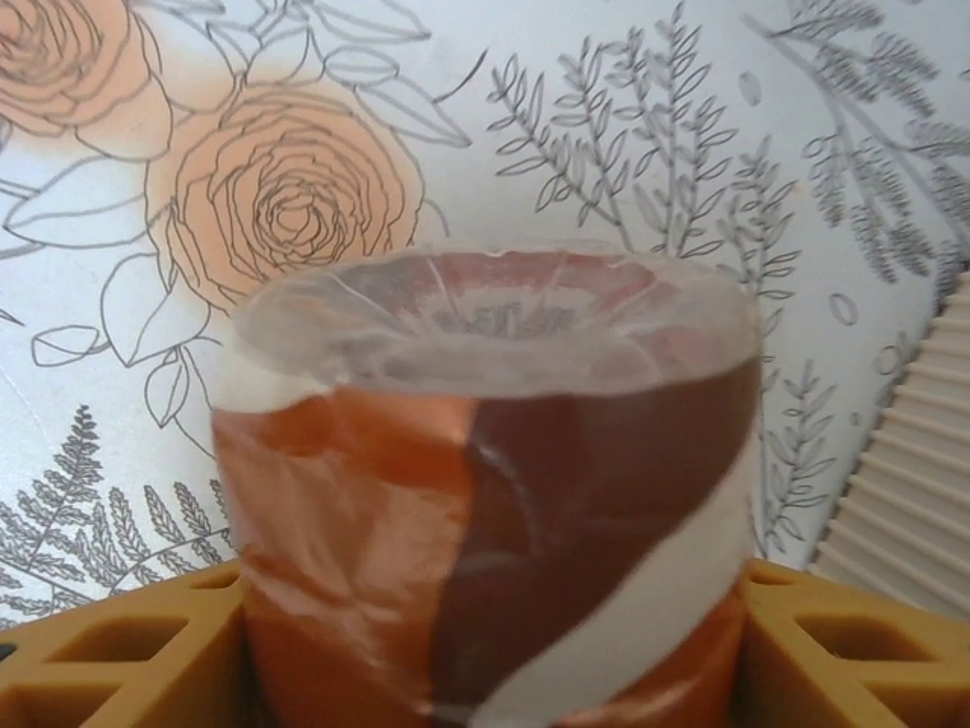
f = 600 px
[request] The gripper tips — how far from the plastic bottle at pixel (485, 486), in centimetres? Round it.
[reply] 5 centimetres
